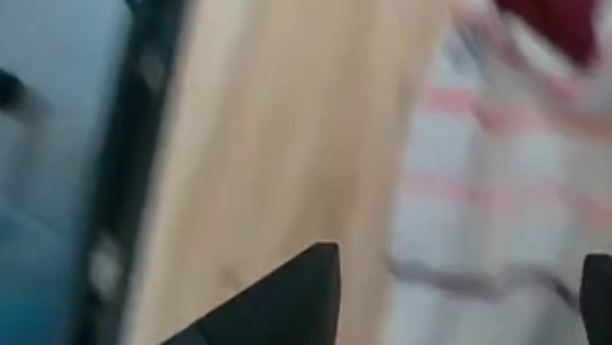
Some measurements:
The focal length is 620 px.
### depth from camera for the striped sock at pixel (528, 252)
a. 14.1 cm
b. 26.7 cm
a

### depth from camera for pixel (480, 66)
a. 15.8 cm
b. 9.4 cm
a

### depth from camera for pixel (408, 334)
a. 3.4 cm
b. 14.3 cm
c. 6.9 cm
b

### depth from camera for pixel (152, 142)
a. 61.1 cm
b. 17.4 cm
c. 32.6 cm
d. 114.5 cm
b

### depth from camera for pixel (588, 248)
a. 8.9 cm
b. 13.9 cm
b

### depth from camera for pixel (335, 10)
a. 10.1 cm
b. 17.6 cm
b

